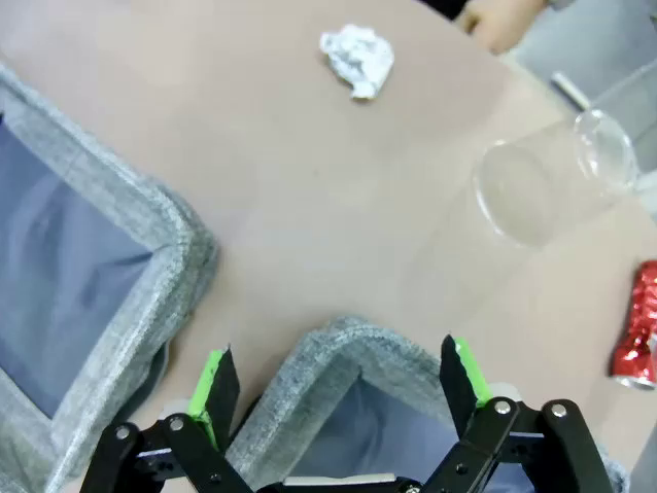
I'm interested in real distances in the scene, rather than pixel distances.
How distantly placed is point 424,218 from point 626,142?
15.8cm

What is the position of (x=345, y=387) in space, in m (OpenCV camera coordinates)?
(0.011, 0.091, 0.232)

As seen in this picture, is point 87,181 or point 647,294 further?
point 647,294

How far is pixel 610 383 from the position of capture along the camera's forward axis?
0.911 ft

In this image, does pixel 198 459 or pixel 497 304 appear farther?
pixel 497 304

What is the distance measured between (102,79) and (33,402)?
0.259 m

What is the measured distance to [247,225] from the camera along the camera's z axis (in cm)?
24.9

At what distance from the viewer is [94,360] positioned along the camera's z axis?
212 millimetres

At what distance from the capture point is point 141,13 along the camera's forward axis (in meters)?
0.261

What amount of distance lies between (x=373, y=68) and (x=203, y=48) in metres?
0.136

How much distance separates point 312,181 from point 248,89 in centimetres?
8.8

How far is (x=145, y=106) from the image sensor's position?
9.86 inches

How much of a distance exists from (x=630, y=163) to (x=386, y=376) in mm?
210

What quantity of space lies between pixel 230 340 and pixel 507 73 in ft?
1.080

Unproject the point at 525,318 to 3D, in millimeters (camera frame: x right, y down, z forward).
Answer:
(158, 57, 270)

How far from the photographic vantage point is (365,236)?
0.260 metres

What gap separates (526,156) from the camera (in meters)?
0.291

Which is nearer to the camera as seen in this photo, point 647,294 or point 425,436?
point 425,436

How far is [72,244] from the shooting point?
22.4 cm

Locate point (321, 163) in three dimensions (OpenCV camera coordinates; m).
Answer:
(-0.005, -0.059, 0.263)

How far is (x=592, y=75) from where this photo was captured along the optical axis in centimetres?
122.8

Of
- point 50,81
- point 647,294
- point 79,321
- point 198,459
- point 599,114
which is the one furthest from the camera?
point 647,294

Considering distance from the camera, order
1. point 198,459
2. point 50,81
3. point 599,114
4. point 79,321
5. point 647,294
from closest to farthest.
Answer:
point 198,459
point 599,114
point 79,321
point 50,81
point 647,294
